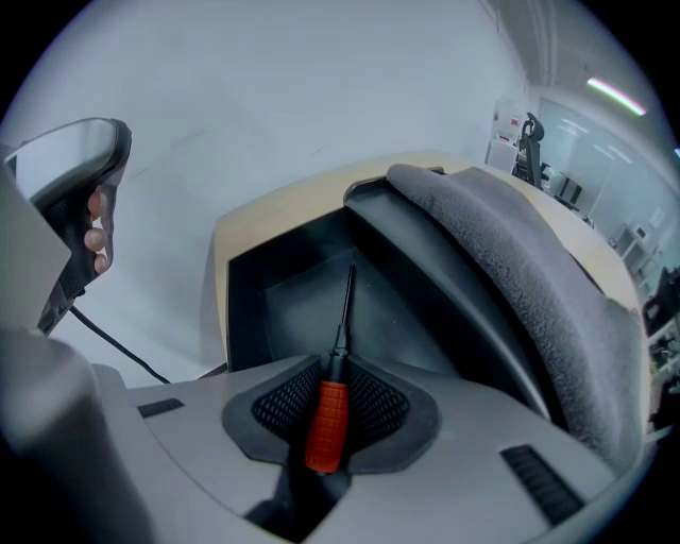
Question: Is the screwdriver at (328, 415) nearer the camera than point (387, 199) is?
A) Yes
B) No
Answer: A

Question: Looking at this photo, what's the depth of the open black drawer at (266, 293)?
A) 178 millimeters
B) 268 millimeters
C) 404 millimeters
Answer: A

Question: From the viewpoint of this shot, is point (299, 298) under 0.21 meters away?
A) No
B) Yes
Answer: B

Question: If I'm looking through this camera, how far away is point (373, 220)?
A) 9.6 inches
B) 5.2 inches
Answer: B

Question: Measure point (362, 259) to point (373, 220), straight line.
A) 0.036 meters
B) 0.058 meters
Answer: B

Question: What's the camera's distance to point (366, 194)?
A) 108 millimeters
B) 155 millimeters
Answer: B

